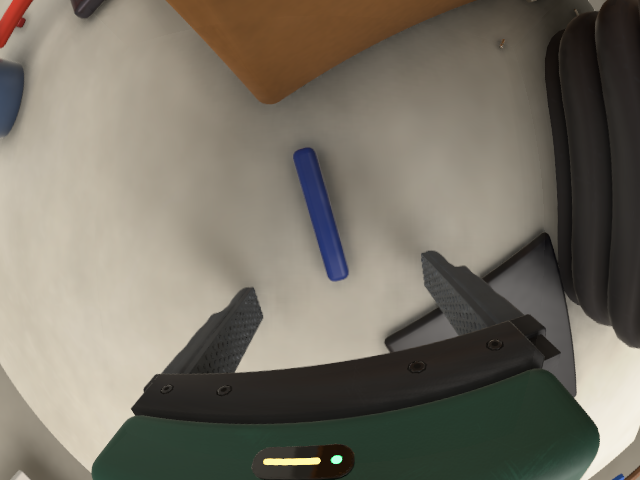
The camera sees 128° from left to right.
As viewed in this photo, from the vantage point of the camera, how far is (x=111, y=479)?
0.035m

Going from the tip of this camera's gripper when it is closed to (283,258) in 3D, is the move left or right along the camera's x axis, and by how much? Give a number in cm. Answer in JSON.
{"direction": "left", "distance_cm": 3.8}

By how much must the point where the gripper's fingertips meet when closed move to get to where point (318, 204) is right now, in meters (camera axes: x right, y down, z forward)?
(-0.013, -0.053, -0.007)

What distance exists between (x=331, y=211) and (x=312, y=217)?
1.3cm

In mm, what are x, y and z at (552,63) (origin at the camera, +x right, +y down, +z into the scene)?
(188, -143, 145)

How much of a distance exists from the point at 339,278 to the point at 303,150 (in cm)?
8.5

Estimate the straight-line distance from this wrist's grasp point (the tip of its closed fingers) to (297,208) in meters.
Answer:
0.060

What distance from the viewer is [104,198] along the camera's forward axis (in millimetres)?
202

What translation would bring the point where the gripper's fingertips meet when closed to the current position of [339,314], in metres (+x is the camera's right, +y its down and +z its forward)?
(0.002, 0.025, 0.026)

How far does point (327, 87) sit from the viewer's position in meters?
0.173

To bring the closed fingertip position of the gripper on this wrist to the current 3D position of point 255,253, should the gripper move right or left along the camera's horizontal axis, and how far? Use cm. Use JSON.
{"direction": "left", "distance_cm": 5.9}

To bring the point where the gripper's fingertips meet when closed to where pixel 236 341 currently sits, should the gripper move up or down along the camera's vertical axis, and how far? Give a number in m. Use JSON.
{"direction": "down", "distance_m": 0.023}

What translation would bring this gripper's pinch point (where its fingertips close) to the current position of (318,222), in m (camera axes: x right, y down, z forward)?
(-0.013, -0.042, -0.005)

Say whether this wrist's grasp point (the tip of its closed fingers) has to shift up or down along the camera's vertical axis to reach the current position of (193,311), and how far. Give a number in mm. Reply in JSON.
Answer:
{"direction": "down", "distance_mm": 29}

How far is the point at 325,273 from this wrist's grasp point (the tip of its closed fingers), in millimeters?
22

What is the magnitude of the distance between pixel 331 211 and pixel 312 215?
1.2 cm

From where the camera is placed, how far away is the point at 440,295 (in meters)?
0.140

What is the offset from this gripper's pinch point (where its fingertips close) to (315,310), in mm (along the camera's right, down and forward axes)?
(-16, 22, 26)

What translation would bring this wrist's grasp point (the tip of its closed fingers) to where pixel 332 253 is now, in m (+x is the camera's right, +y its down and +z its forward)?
(-0.004, -0.022, -0.001)

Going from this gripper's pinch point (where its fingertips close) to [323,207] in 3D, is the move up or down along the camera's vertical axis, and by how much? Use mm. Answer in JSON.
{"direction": "up", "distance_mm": 51}
